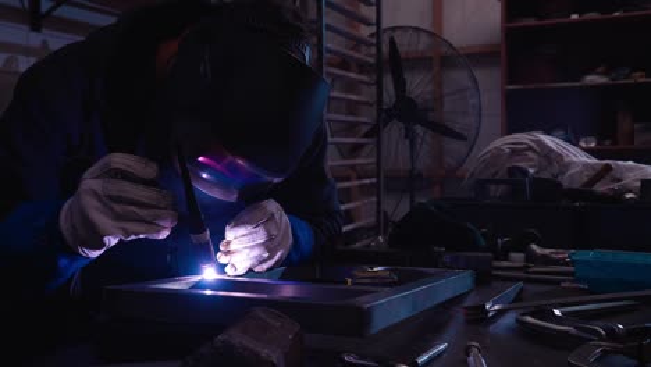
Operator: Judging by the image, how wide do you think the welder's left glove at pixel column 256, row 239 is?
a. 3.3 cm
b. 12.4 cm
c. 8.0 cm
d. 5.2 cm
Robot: b
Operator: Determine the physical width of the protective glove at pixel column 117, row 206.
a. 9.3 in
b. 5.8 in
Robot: b
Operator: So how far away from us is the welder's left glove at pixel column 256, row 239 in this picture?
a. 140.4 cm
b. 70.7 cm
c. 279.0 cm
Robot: a
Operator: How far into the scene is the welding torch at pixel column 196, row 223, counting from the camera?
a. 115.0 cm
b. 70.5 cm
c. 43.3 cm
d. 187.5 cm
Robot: a
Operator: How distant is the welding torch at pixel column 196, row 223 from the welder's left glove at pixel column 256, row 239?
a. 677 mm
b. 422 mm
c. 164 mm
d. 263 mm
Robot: d
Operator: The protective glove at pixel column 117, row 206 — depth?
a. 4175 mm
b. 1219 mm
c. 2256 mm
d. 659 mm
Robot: b
